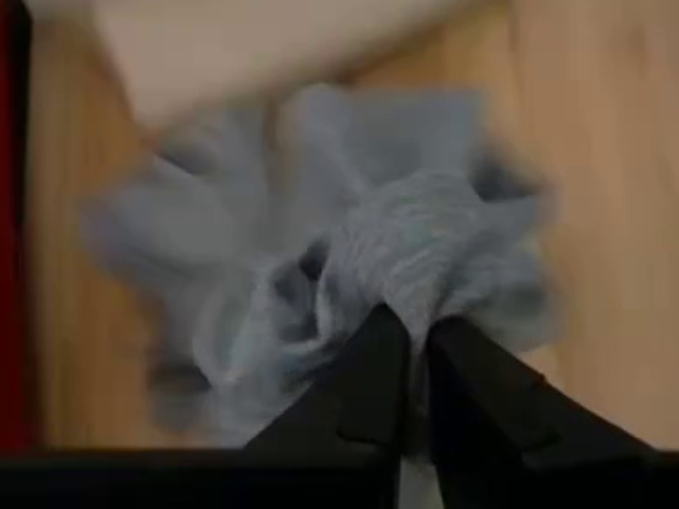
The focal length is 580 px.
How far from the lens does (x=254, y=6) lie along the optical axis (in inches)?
16.31

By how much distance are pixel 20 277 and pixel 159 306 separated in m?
0.122

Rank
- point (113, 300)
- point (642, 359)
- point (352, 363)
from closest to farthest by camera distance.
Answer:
point (352, 363) → point (642, 359) → point (113, 300)

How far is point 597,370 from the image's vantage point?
36.5cm

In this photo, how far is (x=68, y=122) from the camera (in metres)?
0.469

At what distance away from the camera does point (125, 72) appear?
16.30 inches

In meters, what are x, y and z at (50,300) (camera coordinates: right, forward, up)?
(-0.217, 0.447, -0.035)

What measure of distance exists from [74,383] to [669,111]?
0.464 meters

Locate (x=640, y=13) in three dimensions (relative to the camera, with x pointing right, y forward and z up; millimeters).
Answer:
(216, 396, 173)

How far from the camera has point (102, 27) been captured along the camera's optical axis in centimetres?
42.7

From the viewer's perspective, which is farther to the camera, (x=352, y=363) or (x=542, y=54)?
(x=542, y=54)

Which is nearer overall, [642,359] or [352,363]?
[352,363]

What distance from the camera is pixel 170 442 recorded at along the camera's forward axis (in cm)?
41.0

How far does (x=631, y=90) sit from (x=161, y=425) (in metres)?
0.403

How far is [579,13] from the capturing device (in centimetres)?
40.5

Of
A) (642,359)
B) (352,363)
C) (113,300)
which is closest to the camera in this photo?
(352,363)

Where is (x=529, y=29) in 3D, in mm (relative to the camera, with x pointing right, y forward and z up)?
(139, 410, 165)

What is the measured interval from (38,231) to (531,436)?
473 millimetres

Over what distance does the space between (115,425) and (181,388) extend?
0.056m

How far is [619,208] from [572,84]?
3.70 inches

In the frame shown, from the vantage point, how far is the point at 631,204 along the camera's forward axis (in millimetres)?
377

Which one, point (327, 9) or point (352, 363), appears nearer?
point (352, 363)

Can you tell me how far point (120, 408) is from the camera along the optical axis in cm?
42.2
